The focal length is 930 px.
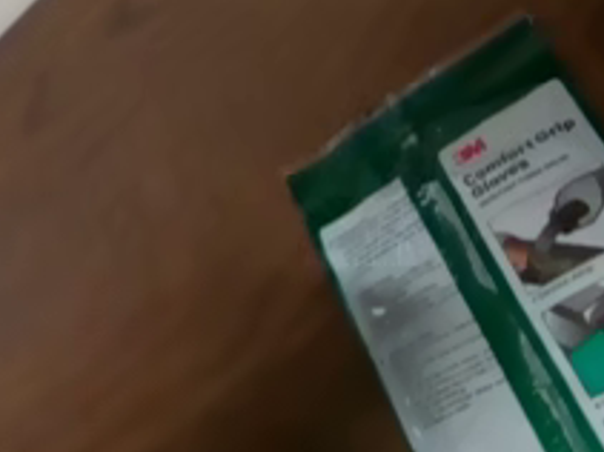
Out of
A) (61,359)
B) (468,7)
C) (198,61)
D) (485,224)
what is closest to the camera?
(485,224)

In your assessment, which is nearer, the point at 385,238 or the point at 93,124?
the point at 385,238

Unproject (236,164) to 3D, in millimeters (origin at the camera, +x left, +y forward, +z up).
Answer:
(39, 535, 35)

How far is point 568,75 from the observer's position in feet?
1.479

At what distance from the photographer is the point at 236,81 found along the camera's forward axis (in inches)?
21.89

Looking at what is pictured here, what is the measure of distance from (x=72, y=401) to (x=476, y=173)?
252 mm

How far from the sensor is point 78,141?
1.961 ft

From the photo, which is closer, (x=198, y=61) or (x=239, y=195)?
(x=239, y=195)

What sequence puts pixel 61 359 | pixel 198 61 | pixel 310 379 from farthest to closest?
pixel 198 61 → pixel 61 359 → pixel 310 379

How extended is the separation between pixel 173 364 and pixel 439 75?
0.202 metres

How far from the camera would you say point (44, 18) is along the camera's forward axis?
2.152ft

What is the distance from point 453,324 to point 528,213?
0.057 meters

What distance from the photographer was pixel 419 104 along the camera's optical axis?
0.489m

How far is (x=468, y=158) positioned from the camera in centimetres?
45.8

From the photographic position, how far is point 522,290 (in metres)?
0.423

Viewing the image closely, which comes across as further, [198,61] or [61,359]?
[198,61]

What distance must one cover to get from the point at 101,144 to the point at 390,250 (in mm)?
217

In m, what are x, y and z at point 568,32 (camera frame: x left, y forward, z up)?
(-0.119, 0.478, 0.090)

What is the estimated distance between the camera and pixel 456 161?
1.514 ft

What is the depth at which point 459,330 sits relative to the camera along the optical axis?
1.418 feet

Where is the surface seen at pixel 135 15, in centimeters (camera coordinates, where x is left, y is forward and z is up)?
(11.0, 61.3, 14.0)

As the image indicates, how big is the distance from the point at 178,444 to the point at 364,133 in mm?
189

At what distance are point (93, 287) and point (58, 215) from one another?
0.063 metres
